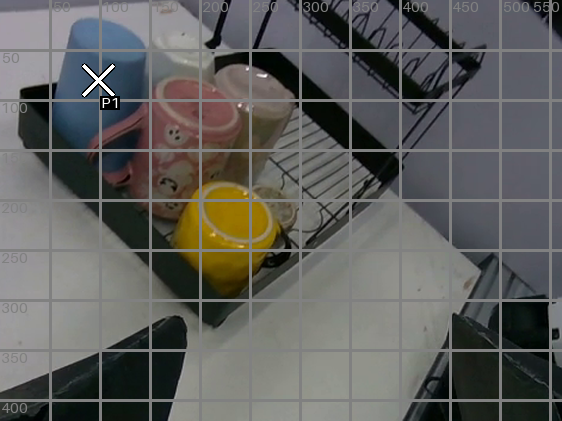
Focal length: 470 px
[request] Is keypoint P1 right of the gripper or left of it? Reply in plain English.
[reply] Left!
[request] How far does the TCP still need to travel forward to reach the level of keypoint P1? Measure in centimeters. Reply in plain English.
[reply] Estimated 31.4 cm.
